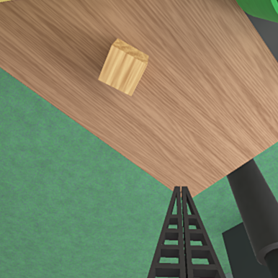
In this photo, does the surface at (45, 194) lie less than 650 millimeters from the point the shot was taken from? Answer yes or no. no
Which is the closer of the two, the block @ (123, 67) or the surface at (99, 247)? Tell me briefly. Of the block @ (123, 67) and the surface at (99, 247), the camera is closer to the block @ (123, 67).
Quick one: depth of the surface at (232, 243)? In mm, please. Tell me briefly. From where the picture was taken, the surface at (232, 243) is about 1487 millimeters away.
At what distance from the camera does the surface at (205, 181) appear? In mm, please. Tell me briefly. Relative to the camera, the surface at (205, 181) sits at a depth of 348 millimeters.
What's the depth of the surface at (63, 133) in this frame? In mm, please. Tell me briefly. The distance from the camera to the surface at (63, 133) is 1240 millimeters.
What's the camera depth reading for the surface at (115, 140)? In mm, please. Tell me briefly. The distance between the lens and the surface at (115, 140) is 318 millimeters.
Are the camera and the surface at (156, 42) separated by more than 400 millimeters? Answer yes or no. no
